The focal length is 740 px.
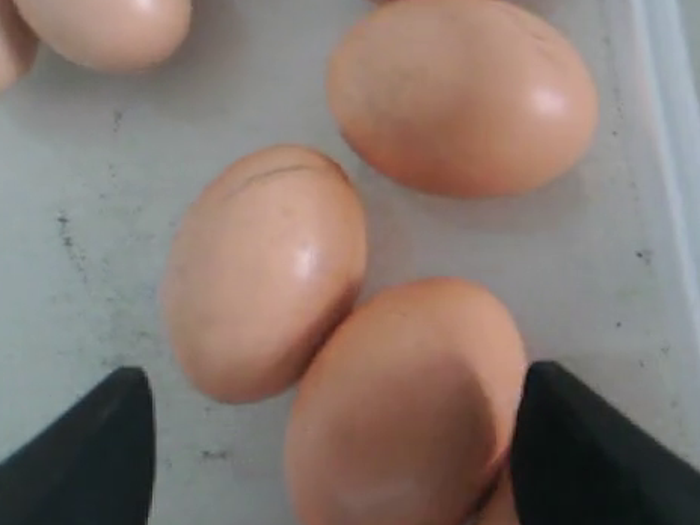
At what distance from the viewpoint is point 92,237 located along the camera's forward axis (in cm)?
21.0

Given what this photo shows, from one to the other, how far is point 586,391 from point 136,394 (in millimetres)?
64

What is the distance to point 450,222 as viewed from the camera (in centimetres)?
17.3

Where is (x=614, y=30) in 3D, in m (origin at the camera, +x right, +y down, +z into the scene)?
(0.060, -0.053, 0.169)

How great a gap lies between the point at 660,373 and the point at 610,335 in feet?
0.038

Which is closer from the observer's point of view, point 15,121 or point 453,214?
point 453,214

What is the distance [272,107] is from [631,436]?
5.17 inches

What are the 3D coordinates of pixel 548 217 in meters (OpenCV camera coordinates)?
(0.044, -0.010, 0.166)

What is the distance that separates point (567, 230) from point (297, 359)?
0.214ft

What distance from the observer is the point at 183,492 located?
0.186 m

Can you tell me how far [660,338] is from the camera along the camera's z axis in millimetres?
153

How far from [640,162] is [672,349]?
0.040 m

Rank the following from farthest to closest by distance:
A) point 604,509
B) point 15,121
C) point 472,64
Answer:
point 15,121
point 472,64
point 604,509

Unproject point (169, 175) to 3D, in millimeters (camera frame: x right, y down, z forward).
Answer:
(-50, -24, 204)

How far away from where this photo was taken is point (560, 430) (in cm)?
9.9

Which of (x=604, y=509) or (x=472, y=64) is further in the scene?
(x=472, y=64)

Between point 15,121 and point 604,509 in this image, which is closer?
point 604,509

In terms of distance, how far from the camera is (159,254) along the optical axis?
0.657 ft

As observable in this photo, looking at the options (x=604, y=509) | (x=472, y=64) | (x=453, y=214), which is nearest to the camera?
(x=604, y=509)

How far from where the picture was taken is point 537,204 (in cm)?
16.7

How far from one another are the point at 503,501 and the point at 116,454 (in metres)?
0.065

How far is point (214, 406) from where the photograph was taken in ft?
0.615

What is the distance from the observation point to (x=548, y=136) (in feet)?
0.471
